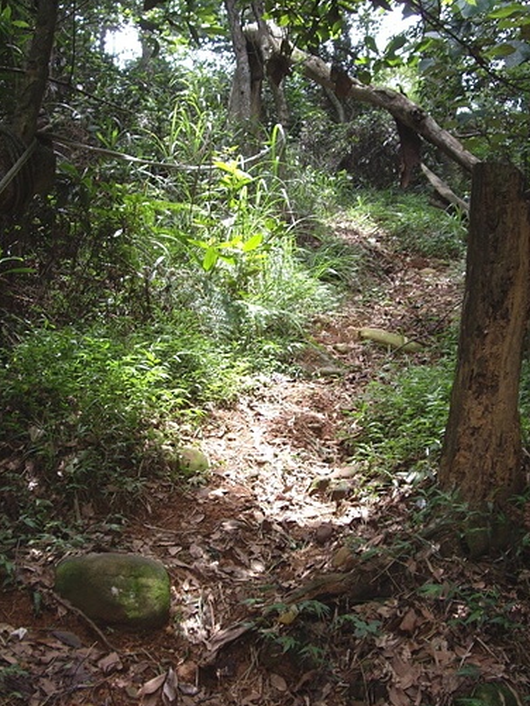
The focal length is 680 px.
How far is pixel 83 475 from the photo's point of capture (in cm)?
314

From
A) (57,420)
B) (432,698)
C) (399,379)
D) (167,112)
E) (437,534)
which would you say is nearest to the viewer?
(432,698)

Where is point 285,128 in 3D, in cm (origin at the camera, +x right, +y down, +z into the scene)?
(24, -268, 821)

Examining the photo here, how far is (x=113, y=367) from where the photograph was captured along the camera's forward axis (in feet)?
12.0

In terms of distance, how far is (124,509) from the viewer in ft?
10.4

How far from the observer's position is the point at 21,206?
2.71 m

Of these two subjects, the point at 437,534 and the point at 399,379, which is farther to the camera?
the point at 399,379

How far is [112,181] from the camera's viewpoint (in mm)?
4699

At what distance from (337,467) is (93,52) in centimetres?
733

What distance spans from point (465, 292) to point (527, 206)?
396 mm

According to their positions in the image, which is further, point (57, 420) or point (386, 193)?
point (386, 193)

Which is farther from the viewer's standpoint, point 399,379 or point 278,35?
point 278,35

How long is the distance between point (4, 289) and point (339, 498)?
81.9 inches

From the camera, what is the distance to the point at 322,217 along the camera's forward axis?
757 cm

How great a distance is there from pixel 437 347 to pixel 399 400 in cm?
125

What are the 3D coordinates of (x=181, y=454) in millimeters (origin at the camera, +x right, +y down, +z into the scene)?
(-434, 524, 3500)

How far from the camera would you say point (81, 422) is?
3326 mm

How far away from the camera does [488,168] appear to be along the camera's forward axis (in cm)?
264

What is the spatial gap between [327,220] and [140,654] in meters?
5.85

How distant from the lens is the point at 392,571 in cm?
266

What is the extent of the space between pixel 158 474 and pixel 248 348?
1.70m

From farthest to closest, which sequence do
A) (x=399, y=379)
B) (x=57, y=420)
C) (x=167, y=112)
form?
(x=167, y=112), (x=399, y=379), (x=57, y=420)

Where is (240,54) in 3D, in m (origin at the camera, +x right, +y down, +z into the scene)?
(-0.29, -3.46, 7.94)
